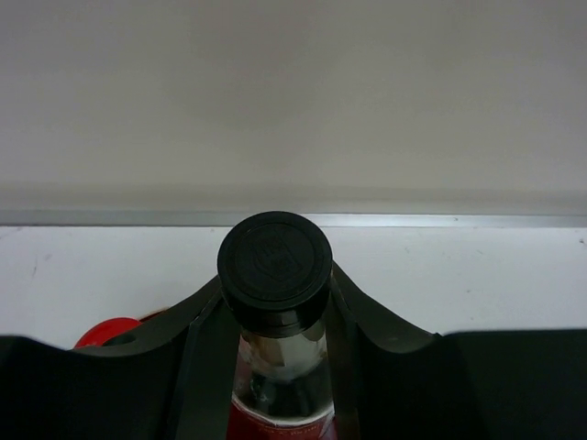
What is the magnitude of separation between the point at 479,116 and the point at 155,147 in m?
0.338

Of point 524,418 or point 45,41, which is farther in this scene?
point 45,41

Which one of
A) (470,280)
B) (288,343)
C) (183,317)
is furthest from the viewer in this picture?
(470,280)

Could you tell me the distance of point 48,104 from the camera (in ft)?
1.150

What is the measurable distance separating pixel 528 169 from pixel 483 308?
16.7 cm

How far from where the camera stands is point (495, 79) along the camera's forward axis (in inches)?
12.08

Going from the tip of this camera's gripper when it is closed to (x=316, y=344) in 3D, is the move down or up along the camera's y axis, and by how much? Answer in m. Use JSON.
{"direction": "down", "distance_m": 0.023}

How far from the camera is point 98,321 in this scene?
41.5cm

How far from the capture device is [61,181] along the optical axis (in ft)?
1.524

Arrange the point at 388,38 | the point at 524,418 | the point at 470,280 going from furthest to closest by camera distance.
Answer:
1. the point at 470,280
2. the point at 388,38
3. the point at 524,418

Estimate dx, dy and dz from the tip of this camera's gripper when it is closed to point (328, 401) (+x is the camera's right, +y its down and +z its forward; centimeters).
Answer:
(1.9, 5.7, 0.5)

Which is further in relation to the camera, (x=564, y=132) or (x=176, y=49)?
(x=564, y=132)

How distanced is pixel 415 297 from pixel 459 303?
50 millimetres

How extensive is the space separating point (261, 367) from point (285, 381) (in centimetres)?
1.5

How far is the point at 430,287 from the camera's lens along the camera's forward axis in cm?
42.4

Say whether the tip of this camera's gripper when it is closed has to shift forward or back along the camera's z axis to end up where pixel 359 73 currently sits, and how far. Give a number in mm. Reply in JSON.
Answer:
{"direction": "forward", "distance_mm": 160}

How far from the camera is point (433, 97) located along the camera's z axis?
0.327 meters

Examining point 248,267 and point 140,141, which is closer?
point 248,267

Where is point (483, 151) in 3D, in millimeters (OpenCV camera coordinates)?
(204, -77, 386)

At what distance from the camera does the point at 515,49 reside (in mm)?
282

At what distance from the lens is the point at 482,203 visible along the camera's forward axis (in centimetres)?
47.5

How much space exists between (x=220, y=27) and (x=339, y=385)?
0.276 meters

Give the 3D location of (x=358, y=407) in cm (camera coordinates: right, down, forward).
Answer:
(1.1, 3.3, 6.4)

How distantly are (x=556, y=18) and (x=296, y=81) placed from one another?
0.199 metres

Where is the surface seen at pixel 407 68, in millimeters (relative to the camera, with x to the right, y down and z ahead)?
(95, -130, 302)

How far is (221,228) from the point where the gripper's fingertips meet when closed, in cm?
34.0

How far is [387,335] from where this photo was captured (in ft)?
0.241
